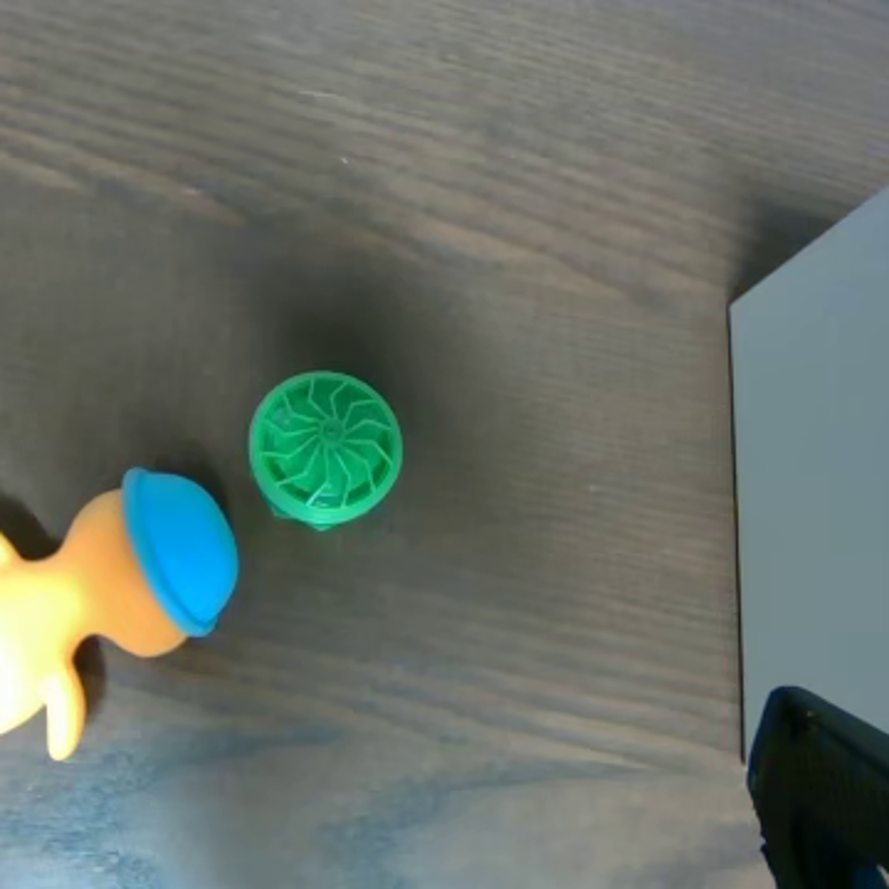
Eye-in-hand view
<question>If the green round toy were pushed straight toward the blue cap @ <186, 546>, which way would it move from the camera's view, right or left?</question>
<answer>left</answer>
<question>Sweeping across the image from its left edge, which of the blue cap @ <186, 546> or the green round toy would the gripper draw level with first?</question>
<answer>the blue cap</answer>
